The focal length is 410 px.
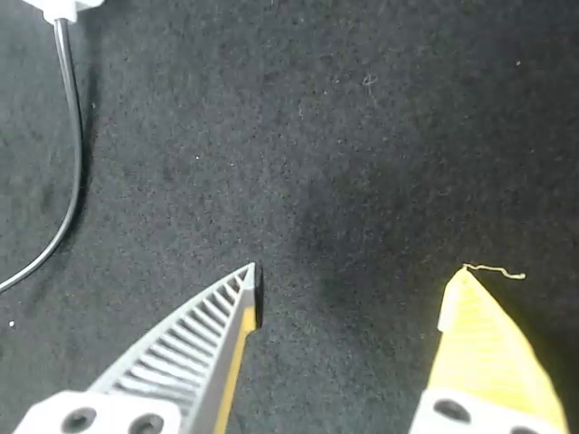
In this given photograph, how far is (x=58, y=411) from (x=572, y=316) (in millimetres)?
139

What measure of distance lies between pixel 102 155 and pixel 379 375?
0.523ft

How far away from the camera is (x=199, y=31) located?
0.17 metres

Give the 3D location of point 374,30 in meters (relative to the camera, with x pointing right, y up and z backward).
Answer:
(0.030, 0.067, -0.145)

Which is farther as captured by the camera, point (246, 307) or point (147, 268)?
point (147, 268)

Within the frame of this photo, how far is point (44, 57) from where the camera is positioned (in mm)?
218

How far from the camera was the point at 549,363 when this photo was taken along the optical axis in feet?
0.42

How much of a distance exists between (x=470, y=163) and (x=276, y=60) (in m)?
0.08

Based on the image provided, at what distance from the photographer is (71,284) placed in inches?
8.23

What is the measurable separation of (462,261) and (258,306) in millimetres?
70

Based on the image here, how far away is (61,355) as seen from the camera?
21.2 cm

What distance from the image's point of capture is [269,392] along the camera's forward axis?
0.16 meters

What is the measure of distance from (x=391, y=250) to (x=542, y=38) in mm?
80

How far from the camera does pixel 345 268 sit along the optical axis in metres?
0.15

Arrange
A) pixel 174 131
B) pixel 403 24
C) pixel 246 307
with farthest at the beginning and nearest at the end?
pixel 174 131 > pixel 403 24 > pixel 246 307

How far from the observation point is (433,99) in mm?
137

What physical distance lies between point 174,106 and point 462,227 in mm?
126

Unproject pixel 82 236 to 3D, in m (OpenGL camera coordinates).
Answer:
(-0.103, -0.009, -0.206)

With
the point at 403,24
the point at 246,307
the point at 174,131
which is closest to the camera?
the point at 246,307

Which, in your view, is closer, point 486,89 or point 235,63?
point 486,89

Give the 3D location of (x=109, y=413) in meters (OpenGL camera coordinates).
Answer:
(-0.032, -0.035, -0.074)

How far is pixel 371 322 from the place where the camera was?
0.15 m

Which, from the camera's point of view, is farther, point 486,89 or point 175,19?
point 175,19
